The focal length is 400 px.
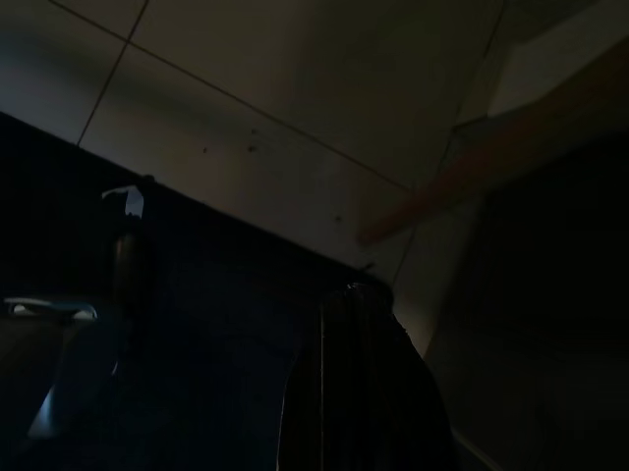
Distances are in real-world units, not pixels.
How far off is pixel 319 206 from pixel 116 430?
448mm

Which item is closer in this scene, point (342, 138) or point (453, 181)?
point (453, 181)

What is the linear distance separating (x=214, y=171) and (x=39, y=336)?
0.396 meters

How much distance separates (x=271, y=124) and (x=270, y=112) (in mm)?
18

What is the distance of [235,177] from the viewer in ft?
2.037

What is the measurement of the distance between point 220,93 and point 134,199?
207 millimetres

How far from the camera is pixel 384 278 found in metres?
0.674

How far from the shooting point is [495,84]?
2.063 ft

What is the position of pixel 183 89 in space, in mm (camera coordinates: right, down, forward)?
(-199, -213, 601)

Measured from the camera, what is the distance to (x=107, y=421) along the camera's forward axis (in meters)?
0.573

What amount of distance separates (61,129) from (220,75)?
24.1cm

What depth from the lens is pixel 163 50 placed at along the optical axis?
1.943 ft

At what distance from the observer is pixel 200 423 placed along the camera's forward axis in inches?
23.77

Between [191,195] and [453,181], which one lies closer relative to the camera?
[453,181]

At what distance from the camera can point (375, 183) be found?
2.193 feet

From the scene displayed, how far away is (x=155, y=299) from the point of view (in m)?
0.593

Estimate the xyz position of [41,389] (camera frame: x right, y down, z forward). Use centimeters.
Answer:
(-16.2, 9.4, 23.7)

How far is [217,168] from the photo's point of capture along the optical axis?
0.615 metres

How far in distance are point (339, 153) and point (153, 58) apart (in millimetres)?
314

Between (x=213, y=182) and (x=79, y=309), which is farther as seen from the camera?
(x=213, y=182)

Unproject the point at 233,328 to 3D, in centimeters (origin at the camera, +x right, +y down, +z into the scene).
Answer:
(-12.6, 15.1, 61.5)
